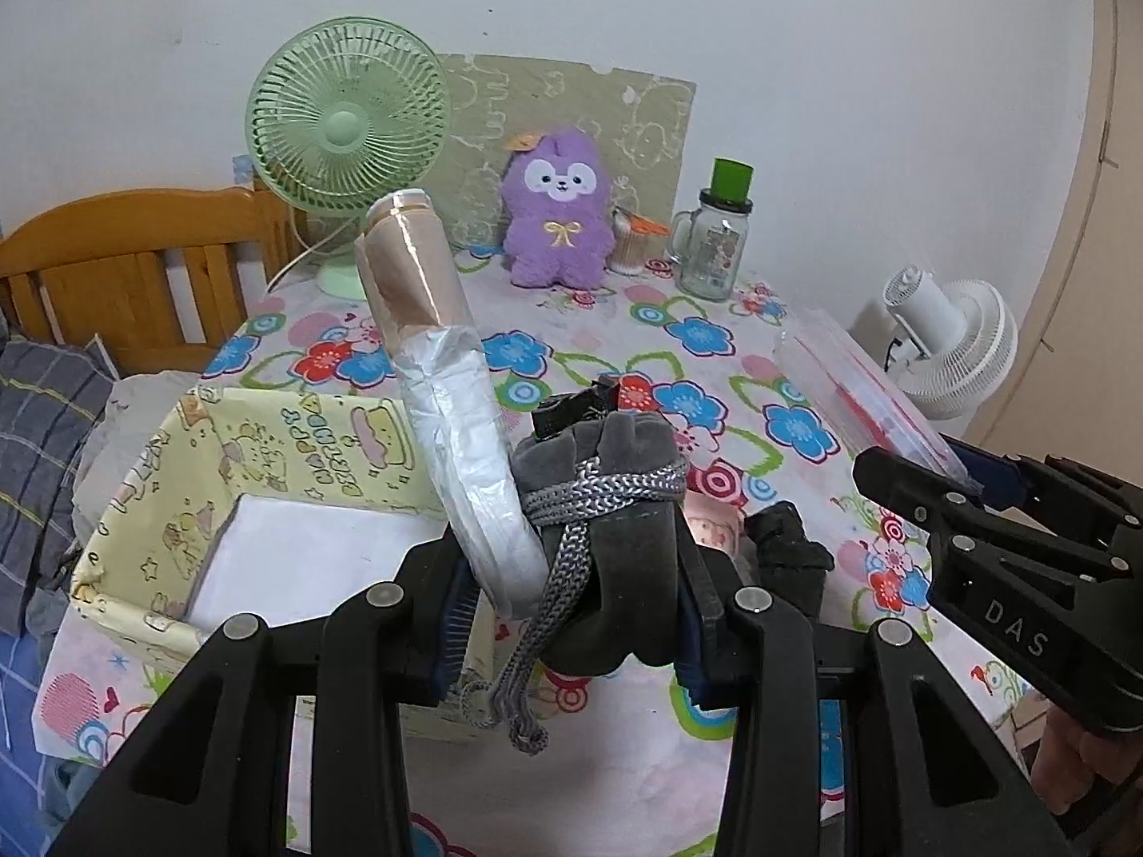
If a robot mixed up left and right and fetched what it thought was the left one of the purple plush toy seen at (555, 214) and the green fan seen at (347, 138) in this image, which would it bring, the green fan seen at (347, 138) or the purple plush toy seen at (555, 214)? the purple plush toy
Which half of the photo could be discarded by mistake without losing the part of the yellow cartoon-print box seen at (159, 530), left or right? right
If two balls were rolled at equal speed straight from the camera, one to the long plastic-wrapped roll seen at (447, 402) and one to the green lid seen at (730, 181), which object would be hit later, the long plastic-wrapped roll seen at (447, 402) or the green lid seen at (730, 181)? the green lid
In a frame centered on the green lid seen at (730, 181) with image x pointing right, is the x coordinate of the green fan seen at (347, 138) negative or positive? negative
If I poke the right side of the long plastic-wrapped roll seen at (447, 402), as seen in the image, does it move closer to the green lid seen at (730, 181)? no
